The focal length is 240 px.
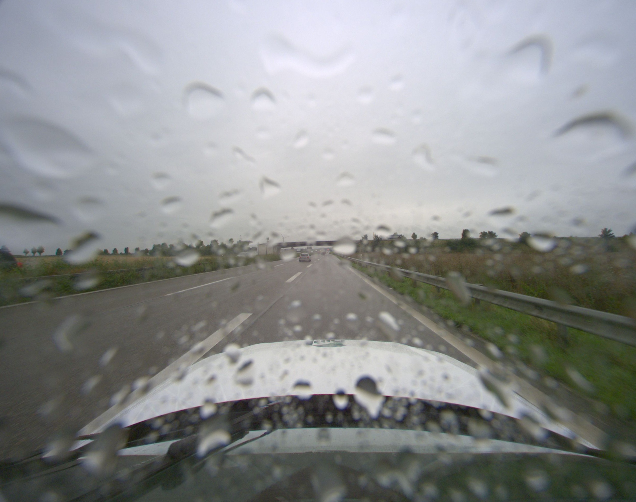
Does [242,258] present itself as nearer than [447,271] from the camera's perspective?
No

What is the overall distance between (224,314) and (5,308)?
23.9 ft

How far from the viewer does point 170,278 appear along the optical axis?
15.0m

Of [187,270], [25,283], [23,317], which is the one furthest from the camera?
[187,270]

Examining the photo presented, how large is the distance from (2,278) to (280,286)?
29.3ft

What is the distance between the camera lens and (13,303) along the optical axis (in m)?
7.61

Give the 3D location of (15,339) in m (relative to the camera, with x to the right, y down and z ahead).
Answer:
(-5.63, 1.63, 4.36)

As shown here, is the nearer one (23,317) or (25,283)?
(23,317)

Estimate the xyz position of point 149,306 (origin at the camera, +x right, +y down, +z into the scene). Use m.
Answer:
(-5.01, 1.62, 6.91)

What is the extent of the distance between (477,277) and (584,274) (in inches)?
197

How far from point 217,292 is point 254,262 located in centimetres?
2390

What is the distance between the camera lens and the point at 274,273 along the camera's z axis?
1720cm

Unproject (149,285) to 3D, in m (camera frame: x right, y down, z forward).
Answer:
(-8.34, 1.69, 11.45)

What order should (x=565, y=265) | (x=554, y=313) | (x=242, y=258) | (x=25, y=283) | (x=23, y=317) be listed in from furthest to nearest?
(x=242, y=258) → (x=25, y=283) → (x=565, y=265) → (x=23, y=317) → (x=554, y=313)

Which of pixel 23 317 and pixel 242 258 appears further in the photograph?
pixel 242 258

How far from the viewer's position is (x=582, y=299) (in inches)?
239

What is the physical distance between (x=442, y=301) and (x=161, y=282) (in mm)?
13477

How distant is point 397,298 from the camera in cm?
766

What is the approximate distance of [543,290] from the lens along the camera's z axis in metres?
7.46

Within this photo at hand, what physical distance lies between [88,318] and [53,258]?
7459mm

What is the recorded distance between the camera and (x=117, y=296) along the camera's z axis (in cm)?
855

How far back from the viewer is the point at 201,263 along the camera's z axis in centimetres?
2028

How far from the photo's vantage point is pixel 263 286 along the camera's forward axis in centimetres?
1063
